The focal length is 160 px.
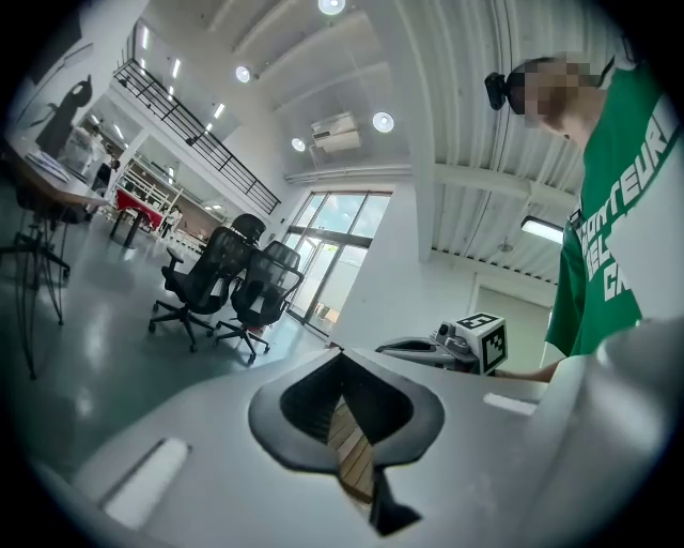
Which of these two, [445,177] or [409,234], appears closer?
[445,177]

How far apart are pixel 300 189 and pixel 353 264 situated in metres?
4.080

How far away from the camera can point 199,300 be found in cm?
97.2

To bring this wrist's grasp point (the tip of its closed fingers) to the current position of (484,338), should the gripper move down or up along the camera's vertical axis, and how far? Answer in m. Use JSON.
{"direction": "down", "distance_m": 0.038}

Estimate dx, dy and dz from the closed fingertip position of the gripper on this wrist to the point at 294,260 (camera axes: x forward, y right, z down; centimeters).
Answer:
(126.1, -40.2, -12.1)

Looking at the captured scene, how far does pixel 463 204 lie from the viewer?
1650mm

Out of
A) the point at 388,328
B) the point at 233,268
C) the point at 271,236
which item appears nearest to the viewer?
the point at 233,268

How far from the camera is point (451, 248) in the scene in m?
2.590

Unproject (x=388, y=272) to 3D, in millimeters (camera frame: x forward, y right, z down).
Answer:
(3250, 1004, 82)

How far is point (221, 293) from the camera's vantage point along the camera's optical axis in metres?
1.171

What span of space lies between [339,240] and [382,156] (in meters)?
2.860

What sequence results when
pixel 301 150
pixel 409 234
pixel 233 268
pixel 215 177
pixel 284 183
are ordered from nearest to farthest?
pixel 233 268 < pixel 409 234 < pixel 215 177 < pixel 301 150 < pixel 284 183

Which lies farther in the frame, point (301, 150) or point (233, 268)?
point (301, 150)

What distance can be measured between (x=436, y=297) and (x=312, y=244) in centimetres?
371.8

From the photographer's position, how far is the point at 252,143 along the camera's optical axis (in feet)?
14.570

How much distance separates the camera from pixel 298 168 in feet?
19.739

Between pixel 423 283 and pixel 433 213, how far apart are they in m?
1.471

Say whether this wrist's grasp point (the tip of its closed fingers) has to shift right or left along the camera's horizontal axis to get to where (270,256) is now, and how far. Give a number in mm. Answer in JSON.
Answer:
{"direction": "left", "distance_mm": 585}

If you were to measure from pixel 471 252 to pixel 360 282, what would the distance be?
7.299ft

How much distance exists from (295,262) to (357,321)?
219.1 cm

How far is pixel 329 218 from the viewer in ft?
16.584

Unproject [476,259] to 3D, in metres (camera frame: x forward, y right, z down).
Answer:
(2.456, 2.509, -0.163)

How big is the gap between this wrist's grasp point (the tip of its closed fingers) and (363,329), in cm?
314.2

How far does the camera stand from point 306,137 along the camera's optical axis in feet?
15.776

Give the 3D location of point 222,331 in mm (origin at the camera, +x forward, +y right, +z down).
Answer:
(1520, -1318, 710)

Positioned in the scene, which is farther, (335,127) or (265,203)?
(265,203)

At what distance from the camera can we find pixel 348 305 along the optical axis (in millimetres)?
3343
